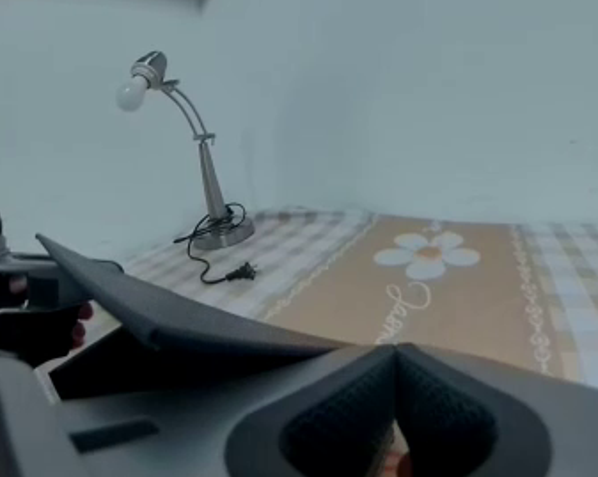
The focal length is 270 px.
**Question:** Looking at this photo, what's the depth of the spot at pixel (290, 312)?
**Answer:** 13.8 inches

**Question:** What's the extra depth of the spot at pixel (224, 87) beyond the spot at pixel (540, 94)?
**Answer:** 18.2 inches

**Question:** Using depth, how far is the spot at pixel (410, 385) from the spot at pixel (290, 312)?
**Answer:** 10.6 inches

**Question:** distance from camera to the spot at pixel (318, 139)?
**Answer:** 25.6 inches

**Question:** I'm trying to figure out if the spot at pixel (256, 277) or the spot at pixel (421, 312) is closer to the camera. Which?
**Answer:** The spot at pixel (421, 312)

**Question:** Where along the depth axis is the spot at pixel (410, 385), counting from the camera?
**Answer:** 3.4 inches

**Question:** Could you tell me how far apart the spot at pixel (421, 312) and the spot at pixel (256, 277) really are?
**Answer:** 10.9 inches

